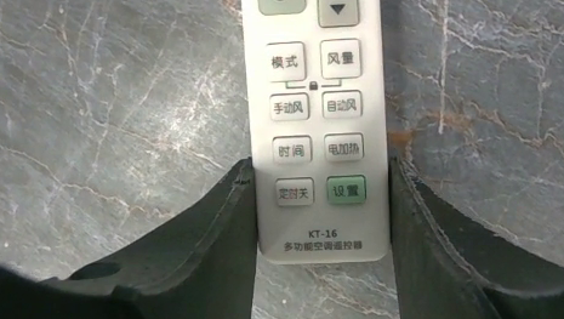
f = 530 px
From the viewpoint of this photo, pixel column 563, row 20 is 0.134 meters away.
In this image, the depth of pixel column 463, row 280 is roughly 0.066 meters.
Going straight from pixel column 52, row 244 to pixel column 261, row 315 covers 0.074 meters.
The distance between the lens and pixel column 514, row 216 is 0.147 meters.
From the viewpoint of this photo, pixel column 261, row 315 is 0.171 meters away.
